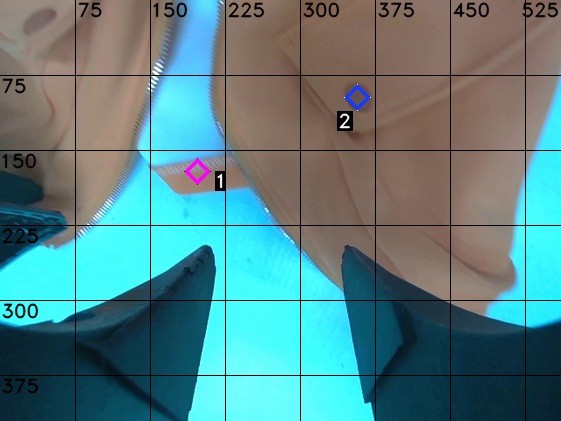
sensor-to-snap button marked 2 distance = 0.19m
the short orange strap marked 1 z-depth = 0.22m
